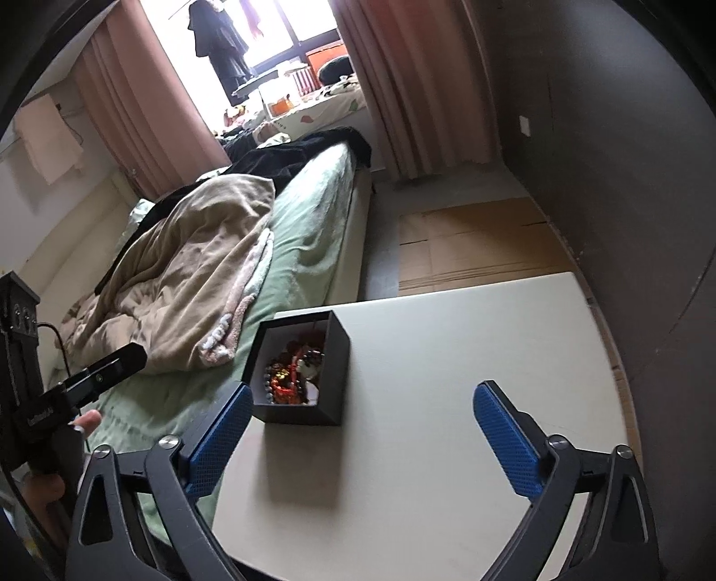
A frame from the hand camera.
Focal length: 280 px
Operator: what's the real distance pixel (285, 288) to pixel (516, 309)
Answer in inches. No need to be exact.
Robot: Approximately 15 inches.
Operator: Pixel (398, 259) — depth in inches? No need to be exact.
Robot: It's roughly 44 inches from the lens.
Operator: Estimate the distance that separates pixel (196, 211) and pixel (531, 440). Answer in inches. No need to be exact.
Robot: Around 30 inches.
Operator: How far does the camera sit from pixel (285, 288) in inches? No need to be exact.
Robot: 20 inches from the camera.
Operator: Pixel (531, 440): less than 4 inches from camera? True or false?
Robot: true
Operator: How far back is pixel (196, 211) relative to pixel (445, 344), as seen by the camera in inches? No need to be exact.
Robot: Estimated 11 inches.
